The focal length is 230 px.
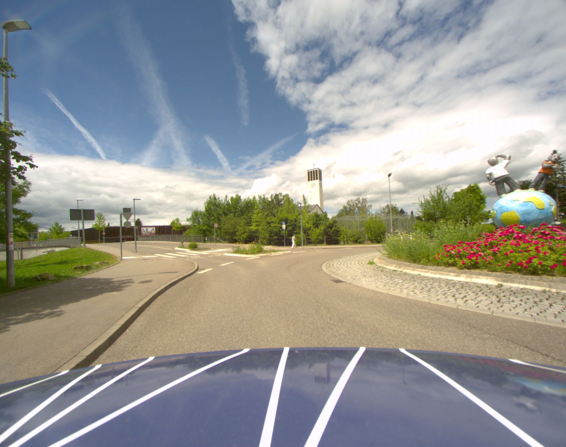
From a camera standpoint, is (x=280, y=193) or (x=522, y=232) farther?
(x=280, y=193)

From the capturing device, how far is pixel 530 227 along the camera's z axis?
859 cm

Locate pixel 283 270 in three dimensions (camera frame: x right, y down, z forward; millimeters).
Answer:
(7, 2268, 10791)

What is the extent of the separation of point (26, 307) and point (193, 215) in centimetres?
3711

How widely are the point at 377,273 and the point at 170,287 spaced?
24.5ft

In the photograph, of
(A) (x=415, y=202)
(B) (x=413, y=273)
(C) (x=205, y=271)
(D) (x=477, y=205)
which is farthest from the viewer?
(D) (x=477, y=205)

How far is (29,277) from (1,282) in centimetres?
155

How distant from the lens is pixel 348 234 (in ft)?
88.5

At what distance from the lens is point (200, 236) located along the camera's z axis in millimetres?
40980

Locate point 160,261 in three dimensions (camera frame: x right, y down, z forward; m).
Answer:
(-8.73, 2.70, 16.06)

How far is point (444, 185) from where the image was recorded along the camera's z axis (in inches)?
1064

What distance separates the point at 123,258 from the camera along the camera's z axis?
17.2 m

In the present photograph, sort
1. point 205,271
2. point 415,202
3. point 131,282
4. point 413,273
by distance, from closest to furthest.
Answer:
point 413,273
point 131,282
point 205,271
point 415,202

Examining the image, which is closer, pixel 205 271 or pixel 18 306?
pixel 18 306

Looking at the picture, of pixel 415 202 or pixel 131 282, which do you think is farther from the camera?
pixel 415 202

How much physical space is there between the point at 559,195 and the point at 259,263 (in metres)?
108

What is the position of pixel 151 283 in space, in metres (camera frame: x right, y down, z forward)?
(-4.72, 2.14, 8.04)

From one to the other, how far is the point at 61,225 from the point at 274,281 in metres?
87.6

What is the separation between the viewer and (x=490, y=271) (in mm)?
6627

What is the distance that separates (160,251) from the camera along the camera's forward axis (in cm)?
2357

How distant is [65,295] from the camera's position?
6575mm

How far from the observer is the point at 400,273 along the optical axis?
8080 mm

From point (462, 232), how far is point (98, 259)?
70.9ft
